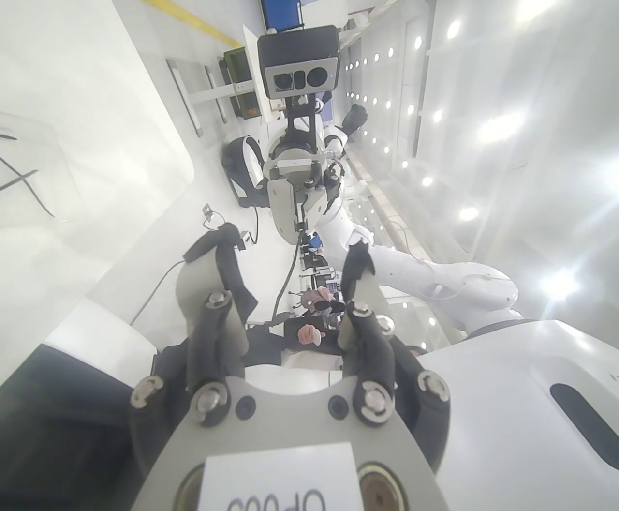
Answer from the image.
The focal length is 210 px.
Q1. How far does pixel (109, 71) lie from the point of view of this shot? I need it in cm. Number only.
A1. 33.1

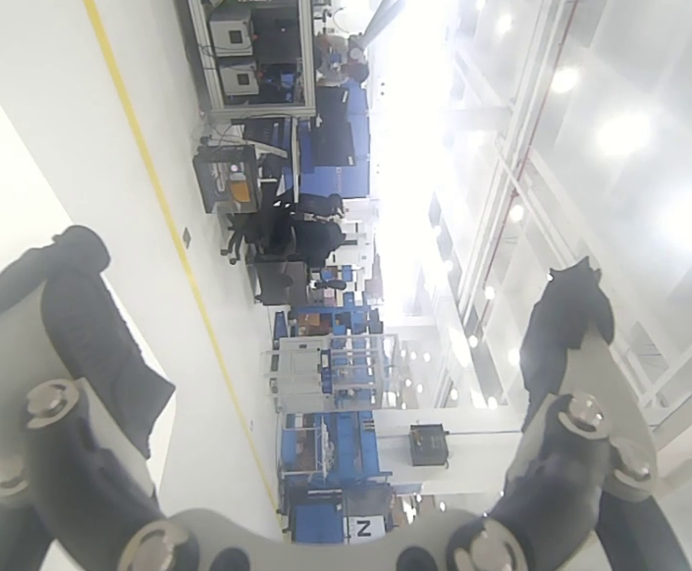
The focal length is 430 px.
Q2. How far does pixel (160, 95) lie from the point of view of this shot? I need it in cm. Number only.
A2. 241.6

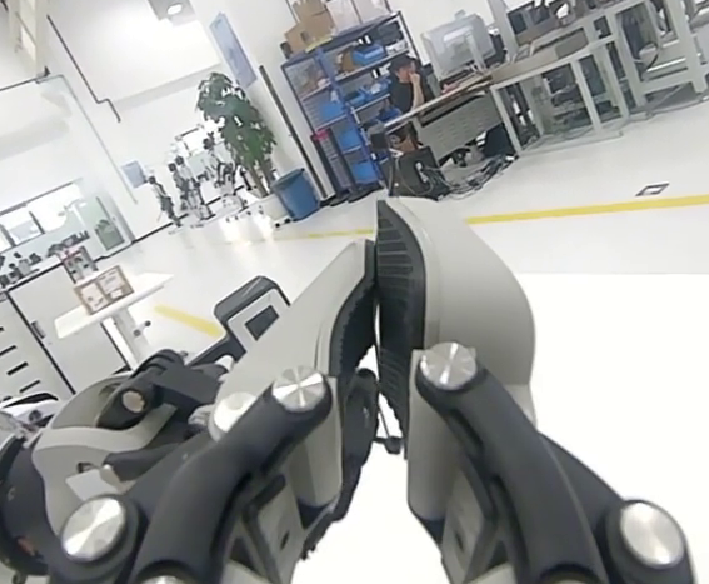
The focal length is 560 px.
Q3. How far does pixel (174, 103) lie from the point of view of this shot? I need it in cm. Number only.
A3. 668.8

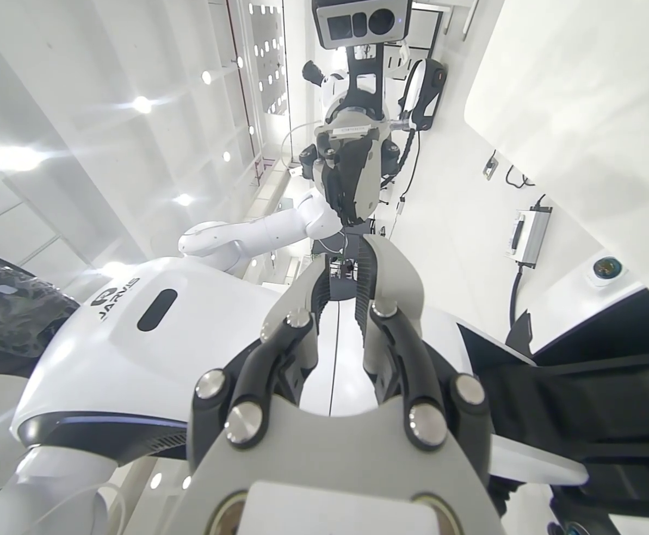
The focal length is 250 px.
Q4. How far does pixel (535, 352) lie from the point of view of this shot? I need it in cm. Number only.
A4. 64.7

